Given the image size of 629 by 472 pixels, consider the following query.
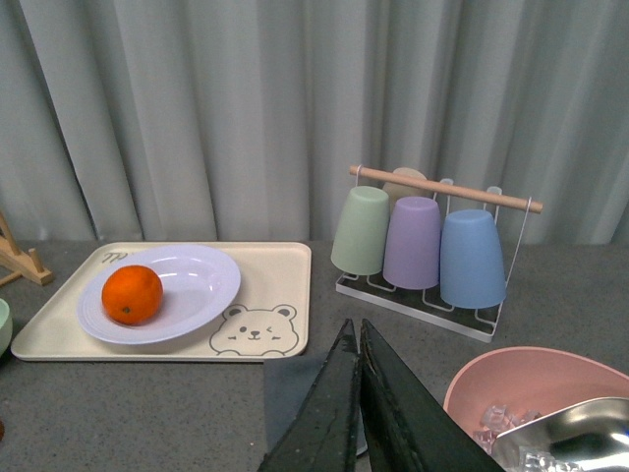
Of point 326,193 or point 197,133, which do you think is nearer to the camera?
point 197,133

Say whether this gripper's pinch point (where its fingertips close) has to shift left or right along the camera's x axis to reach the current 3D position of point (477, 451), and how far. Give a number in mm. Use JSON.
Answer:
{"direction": "right", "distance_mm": 18}

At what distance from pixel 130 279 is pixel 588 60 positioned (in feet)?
2.383

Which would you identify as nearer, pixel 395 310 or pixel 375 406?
pixel 375 406

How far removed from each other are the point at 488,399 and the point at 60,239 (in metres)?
0.777

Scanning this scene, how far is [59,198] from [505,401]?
759 mm

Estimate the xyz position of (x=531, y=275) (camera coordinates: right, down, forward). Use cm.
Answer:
(35.6, 5.8, 63.9)

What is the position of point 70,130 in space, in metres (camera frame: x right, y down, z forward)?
(-0.387, -0.175, 0.613)

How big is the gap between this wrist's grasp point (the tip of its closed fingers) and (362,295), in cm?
49.2

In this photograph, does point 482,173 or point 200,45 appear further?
point 482,173

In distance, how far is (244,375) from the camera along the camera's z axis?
1.529 feet

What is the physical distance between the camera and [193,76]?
0.604m

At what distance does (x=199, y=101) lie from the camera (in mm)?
626

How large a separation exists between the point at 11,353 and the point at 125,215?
29.5 centimetres

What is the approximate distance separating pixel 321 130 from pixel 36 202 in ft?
1.750

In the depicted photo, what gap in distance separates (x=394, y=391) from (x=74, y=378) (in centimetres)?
51.3

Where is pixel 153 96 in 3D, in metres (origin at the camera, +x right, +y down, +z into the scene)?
(-0.247, -0.220, 0.595)

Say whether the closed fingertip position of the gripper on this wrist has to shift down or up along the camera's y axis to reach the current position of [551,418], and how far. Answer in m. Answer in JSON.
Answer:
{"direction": "down", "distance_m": 0.127}

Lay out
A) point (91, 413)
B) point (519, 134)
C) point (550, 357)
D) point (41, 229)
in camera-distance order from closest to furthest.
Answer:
point (550, 357) < point (91, 413) < point (519, 134) < point (41, 229)

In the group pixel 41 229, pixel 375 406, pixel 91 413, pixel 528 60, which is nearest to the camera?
pixel 375 406

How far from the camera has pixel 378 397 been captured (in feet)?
0.249

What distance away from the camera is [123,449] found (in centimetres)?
38.4

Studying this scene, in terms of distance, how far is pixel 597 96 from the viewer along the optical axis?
2.031 ft

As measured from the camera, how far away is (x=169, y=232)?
0.735 metres

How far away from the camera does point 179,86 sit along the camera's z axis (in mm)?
594

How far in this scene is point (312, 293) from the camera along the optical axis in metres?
0.602

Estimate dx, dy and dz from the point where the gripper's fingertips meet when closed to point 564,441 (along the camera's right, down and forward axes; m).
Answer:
(0.198, 0.143, 0.220)
